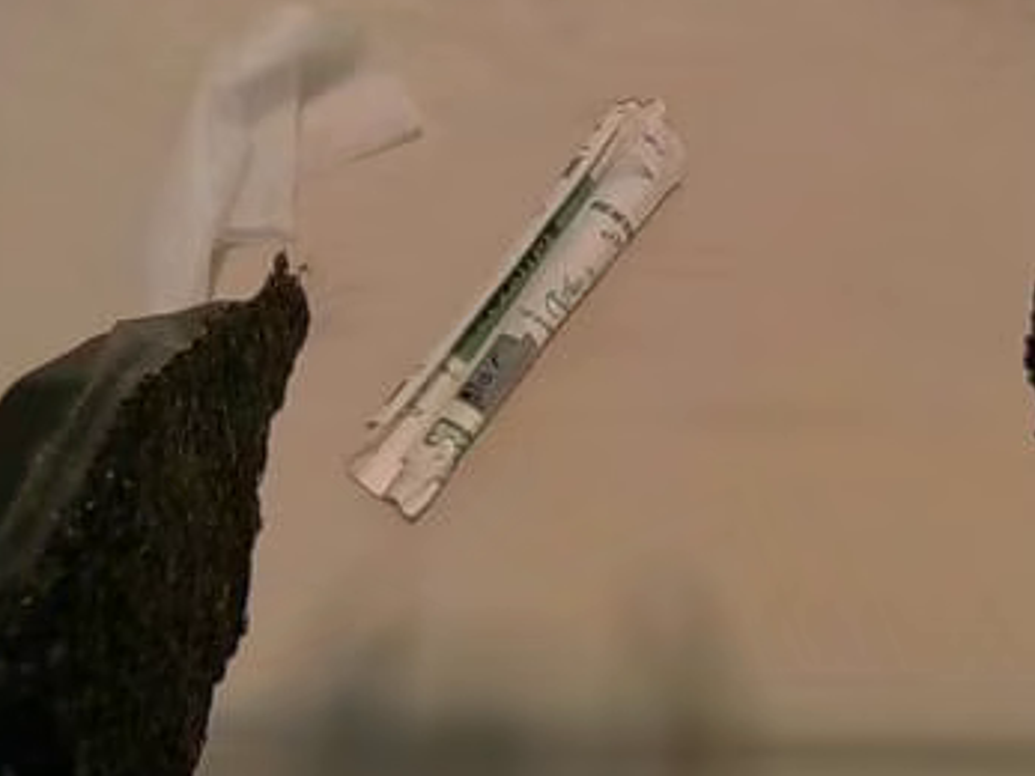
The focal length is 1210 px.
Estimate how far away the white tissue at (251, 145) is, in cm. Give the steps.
Physical size ≈ 9.0 cm
Edge pixels: (152, 226), (363, 55)
Apparent size = √((363 − 152)² + (226 − 55)²) = 272 px
Depth = focal length × physical size / apparent size = 1210 × 9.0 / 272 = 40.0 cm
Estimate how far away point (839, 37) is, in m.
0.41
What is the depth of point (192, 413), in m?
0.09
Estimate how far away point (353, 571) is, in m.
0.33
